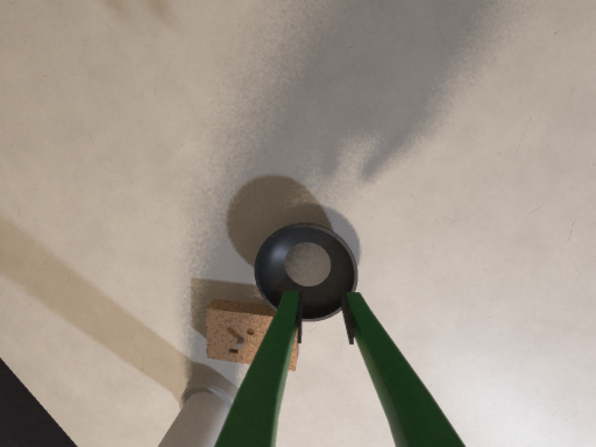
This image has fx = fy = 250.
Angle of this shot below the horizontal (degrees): 76
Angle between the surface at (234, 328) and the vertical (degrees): 90
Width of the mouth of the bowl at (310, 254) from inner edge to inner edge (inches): 4.2
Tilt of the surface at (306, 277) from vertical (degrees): 90
